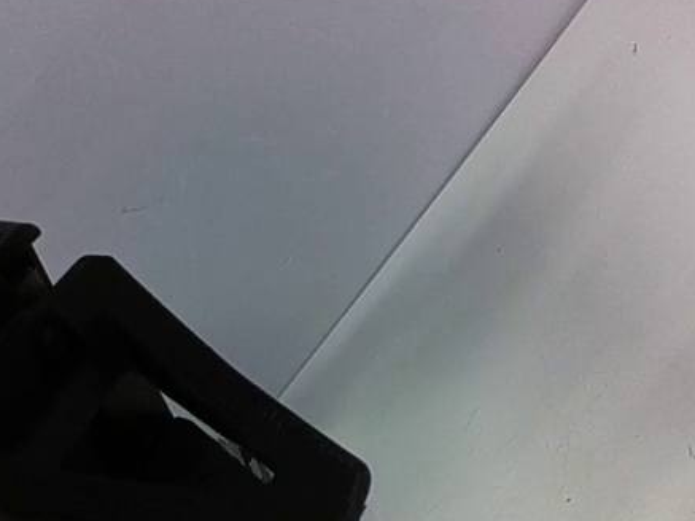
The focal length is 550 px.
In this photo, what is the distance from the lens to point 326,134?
440mm

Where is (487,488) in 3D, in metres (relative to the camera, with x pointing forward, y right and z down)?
(0.332, 0.094, 0.150)

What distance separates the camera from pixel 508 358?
0.371 metres

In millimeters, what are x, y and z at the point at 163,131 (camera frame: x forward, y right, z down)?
(385, -136, -98)

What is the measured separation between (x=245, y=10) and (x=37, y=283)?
314 millimetres

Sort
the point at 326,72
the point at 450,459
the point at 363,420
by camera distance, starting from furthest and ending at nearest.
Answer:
the point at 363,420 > the point at 326,72 > the point at 450,459

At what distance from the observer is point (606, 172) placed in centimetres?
37.6

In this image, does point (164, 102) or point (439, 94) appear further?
point (439, 94)

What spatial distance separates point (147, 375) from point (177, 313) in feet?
1.197

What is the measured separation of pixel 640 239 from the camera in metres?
0.334

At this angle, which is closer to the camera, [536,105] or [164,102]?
[164,102]

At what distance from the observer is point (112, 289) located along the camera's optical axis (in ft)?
0.370

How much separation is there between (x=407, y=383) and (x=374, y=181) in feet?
0.577

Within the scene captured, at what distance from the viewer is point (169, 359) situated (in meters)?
0.103

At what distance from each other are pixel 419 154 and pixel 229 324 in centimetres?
22.8

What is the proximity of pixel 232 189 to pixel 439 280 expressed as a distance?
18.5 centimetres

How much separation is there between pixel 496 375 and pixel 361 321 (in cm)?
16.4

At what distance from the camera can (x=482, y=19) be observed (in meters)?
0.446

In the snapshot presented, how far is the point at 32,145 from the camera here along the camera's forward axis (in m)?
0.348

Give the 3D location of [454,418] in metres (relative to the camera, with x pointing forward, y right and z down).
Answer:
(0.379, 0.078, 0.114)

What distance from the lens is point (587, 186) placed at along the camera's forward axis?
1.261 feet

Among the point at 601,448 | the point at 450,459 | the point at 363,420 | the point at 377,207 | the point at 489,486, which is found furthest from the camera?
the point at 377,207

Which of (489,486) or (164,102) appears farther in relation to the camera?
(164,102)
